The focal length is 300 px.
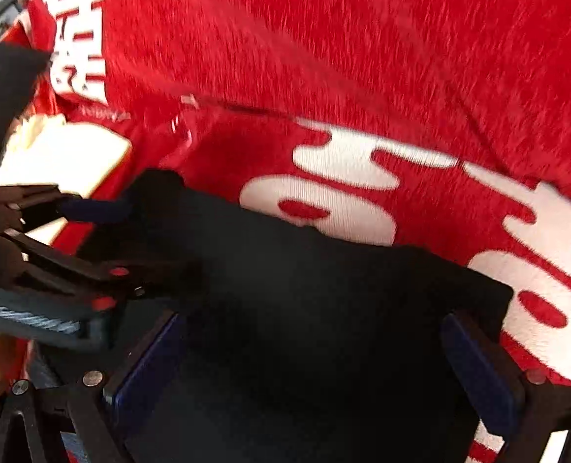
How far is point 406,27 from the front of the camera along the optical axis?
15.7 cm

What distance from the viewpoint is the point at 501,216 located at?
0.20 metres

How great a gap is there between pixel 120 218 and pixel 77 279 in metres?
0.12

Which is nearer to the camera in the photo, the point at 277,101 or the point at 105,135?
the point at 277,101

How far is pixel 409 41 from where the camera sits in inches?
6.42

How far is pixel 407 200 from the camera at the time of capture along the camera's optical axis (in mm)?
225

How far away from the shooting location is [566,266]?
152 mm

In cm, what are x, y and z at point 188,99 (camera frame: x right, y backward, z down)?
(-13.8, -37.5, -18.1)

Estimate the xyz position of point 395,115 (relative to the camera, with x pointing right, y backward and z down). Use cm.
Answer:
(8.7, -21.7, -9.3)

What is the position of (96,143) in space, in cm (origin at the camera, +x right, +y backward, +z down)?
(-32.1, -41.9, -14.3)

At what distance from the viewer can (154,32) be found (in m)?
0.30

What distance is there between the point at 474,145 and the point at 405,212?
8.3 centimetres

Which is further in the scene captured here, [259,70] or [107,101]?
[107,101]

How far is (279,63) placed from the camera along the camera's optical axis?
24.0 centimetres

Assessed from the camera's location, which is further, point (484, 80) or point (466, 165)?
point (466, 165)

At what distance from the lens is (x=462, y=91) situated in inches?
6.56

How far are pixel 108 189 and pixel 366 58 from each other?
14.19 inches

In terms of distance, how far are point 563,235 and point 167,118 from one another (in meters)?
0.51

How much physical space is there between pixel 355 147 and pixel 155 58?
29.0 cm

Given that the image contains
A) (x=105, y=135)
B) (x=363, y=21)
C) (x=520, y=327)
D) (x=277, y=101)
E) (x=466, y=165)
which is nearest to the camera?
(x=520, y=327)

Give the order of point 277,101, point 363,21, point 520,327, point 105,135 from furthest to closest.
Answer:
point 105,135
point 277,101
point 363,21
point 520,327

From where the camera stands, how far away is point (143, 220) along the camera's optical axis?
7.84 inches

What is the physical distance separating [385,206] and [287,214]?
7.9 centimetres
